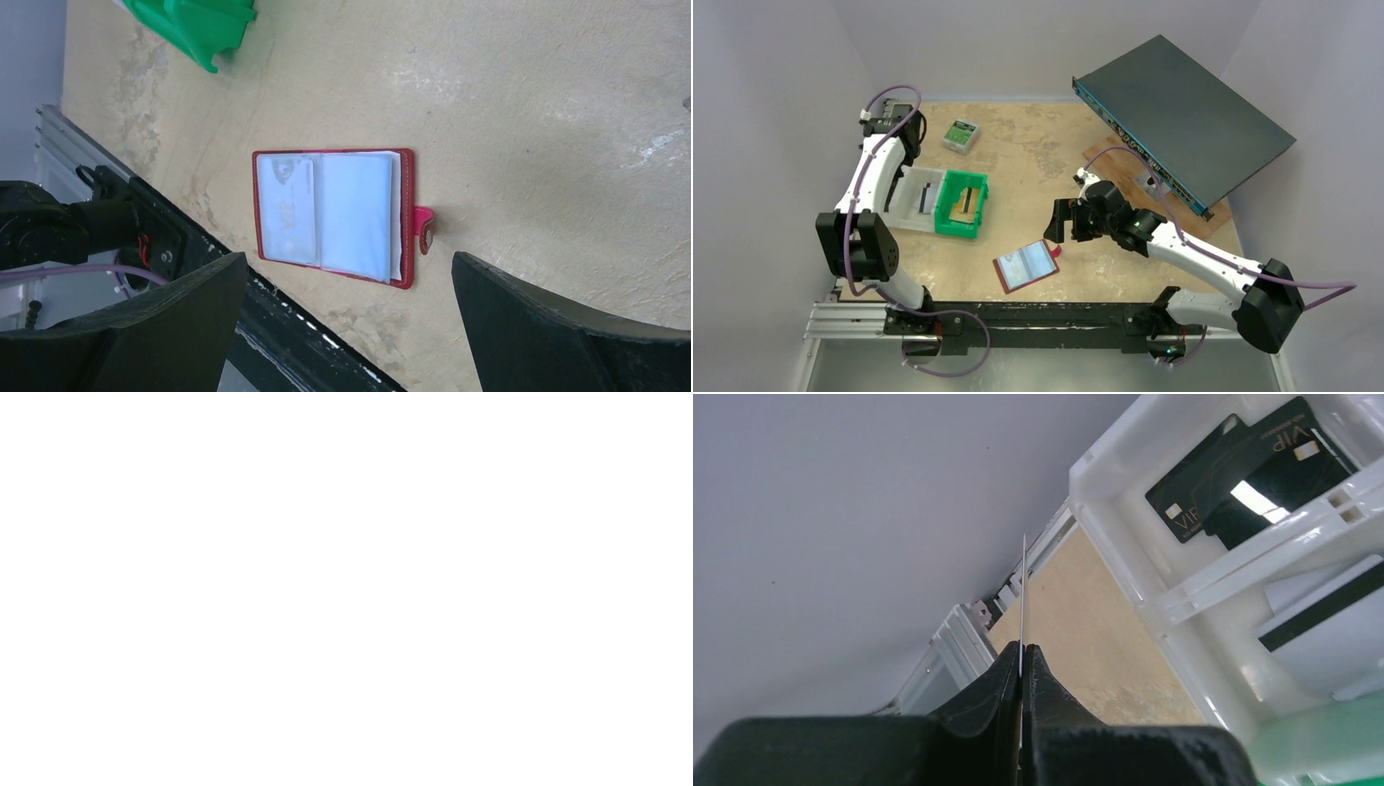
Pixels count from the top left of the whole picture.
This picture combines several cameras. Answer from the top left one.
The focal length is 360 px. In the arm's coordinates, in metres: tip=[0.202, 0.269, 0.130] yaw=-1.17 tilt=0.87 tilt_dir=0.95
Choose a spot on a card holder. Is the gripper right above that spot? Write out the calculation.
Card holder: pixel (334, 216)
Spot straight below the gripper: (419, 232)
Error right in the picture ≈ -0.082 m
Error up in the picture ≈ 0.000 m
Picture right, in the arm's axes = (cos(yaw), sin(yaw)) = (cos(-1.17), sin(-1.17)) = (0.390, -0.921)
Picture up, in the arm's axes = (-sin(yaw), cos(yaw)) = (0.921, 0.390)
Move = error right × picture right + error up × picture up = -0.082 × (0.390, -0.921) + 0.000 × (0.921, 0.390) = (-0.032, 0.076) m
New position = tip + move = (0.202, 0.269) + (-0.032, 0.076) = (0.170, 0.345) m
Distance to move = √((-0.032)² + 0.076²) = 0.082 m
Lined up (within 0.02 m)? 0.082 ≥ 0.02, so no
